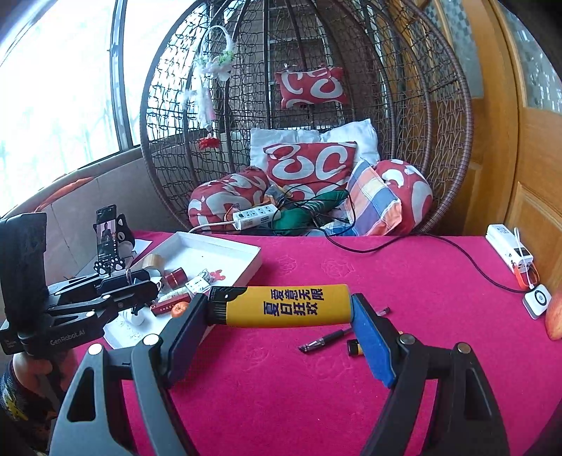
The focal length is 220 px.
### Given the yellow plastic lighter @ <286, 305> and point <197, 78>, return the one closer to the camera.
The yellow plastic lighter @ <286, 305>.

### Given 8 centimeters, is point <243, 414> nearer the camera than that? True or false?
False.

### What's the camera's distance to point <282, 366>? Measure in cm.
Depth: 24.0 centimeters.

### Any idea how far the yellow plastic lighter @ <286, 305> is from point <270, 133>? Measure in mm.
Best guess: 951 millimeters.

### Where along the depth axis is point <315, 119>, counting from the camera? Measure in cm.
Estimated at 92.3 centimeters.

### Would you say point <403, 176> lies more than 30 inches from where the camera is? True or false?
False.

